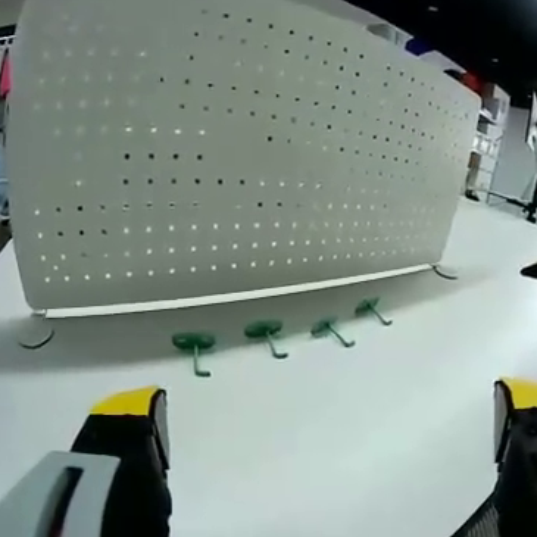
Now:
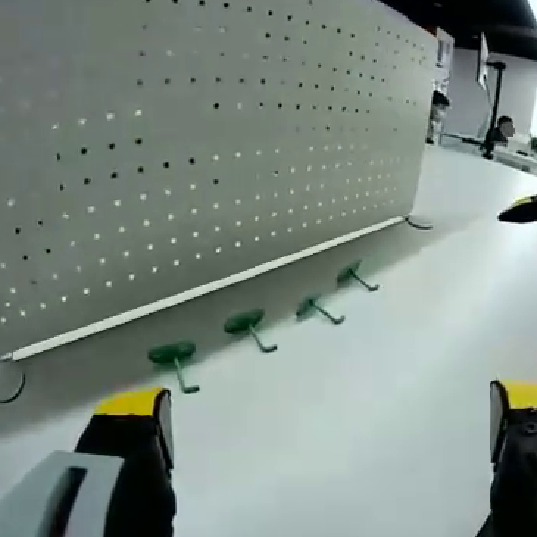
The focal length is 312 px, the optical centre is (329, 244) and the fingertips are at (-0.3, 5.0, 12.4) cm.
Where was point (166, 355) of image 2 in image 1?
[189, 342]
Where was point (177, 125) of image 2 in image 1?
[232, 149]
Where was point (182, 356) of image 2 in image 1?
[202, 346]
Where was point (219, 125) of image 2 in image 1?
[270, 155]
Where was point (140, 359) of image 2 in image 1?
[163, 341]
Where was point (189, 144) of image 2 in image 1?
[240, 167]
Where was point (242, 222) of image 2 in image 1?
[277, 244]
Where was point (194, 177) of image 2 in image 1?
[242, 196]
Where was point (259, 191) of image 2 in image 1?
[297, 220]
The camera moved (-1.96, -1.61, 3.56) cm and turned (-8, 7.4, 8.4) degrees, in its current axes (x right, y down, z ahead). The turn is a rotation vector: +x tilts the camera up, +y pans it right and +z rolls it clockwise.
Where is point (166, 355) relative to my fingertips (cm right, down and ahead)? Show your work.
Match in image 1: (189, 342)
Lens distortion: too large to triangulate
Depth ~ 23.4 cm
Right of the camera ~ -14.2 cm
Down from the camera ~ 9.7 cm
Offset = (right, down, depth) - fingertips = (-14.2, 9.7, 23.4) - (-0.3, 5.0, 12.4) = (-13.9, 4.7, 11.0) cm
If I closed now, would that point be between the fingertips? no
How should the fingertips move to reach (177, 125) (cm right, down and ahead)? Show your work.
Match in image 1: (232, 149)
Lens distortion: too large to triangulate
Depth ~ 24.4 cm
Right of the camera ~ -13.8 cm
Down from the camera ~ -10.8 cm
Offset = (right, down, depth) - fingertips = (-13.8, -10.8, 24.4) - (-0.3, 5.0, 12.4) = (-13.5, -15.8, 12.0) cm
If I closed now, would that point be between the fingertips? no
